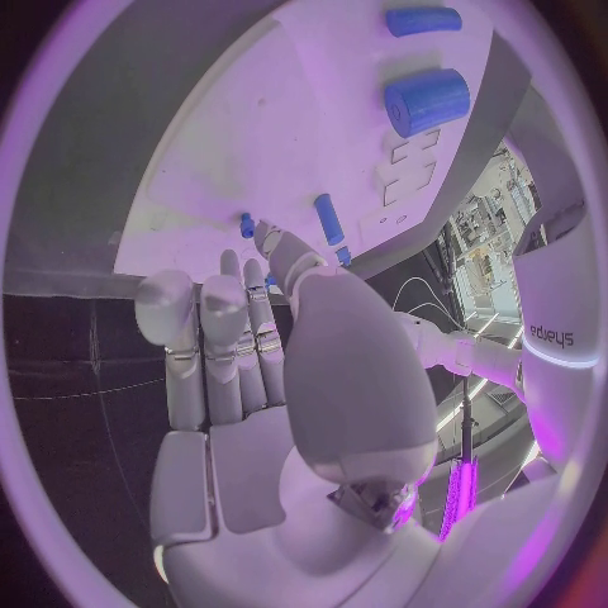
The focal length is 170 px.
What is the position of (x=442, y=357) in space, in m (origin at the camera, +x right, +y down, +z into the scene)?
(0.445, 0.135, 0.403)

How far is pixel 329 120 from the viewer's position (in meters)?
0.093

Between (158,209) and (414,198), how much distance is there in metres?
0.323

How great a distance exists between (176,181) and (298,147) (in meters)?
0.091

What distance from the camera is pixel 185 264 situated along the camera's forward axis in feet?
0.573

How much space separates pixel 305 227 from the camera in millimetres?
208

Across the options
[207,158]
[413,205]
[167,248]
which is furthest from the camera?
[413,205]

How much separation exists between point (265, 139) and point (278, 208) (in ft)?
0.225

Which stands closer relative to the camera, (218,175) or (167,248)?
(218,175)

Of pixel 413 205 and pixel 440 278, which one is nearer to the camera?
pixel 413 205

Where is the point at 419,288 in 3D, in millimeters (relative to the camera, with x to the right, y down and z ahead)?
(581, -58, 690)

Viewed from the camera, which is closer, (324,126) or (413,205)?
(324,126)

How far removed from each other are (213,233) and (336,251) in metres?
0.206

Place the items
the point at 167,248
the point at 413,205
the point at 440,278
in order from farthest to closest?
the point at 440,278 > the point at 413,205 > the point at 167,248

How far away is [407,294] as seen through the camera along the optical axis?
70.8cm

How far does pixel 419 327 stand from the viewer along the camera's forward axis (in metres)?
0.392

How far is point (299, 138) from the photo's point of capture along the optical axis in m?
0.101

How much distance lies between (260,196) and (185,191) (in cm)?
6.4

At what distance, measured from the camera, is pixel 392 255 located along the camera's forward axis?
1.715 ft

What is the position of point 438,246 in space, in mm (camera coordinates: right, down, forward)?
(722, -234, 678)

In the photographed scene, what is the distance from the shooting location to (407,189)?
0.158m

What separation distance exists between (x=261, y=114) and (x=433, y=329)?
0.546 metres

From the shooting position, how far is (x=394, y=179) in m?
0.142
